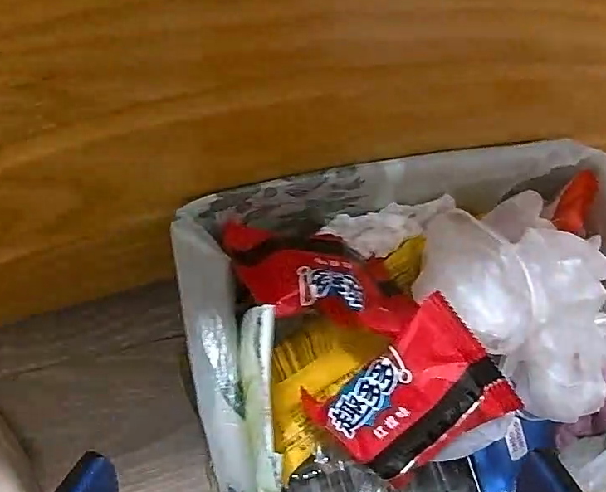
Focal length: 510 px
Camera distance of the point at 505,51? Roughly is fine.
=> 180 mm
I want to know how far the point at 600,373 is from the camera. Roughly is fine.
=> 223 mm
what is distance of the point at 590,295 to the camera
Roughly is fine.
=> 234 mm
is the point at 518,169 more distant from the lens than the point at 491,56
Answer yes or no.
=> Yes
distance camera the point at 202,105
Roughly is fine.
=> 170 mm
